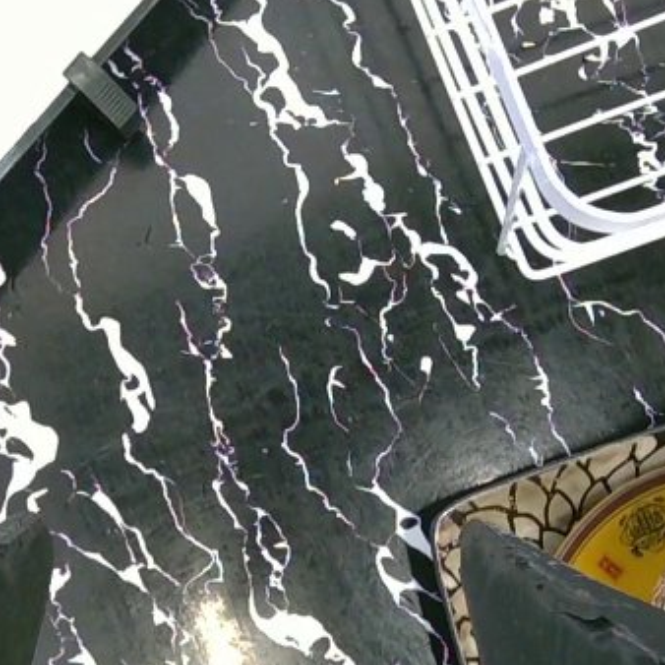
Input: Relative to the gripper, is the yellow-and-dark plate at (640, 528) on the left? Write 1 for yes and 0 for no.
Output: 0
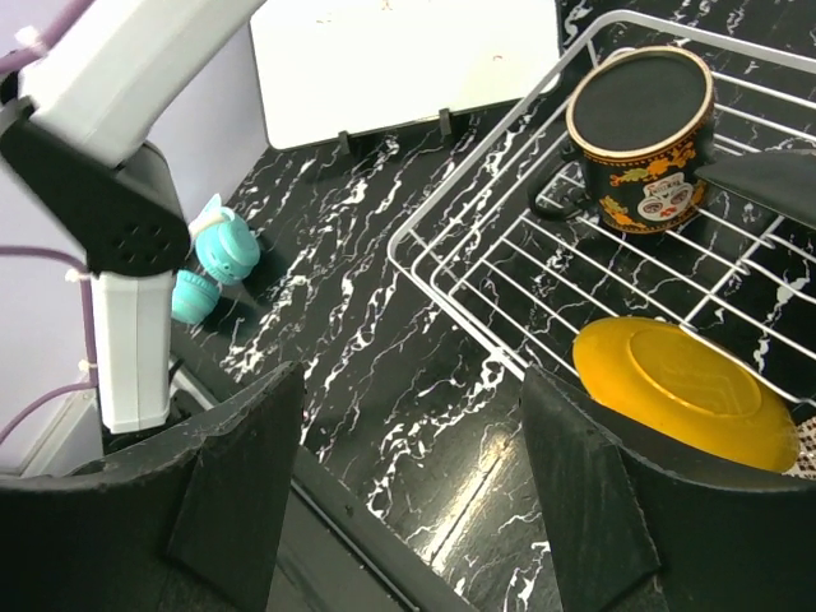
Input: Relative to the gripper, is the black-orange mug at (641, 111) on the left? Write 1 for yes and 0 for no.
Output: 0
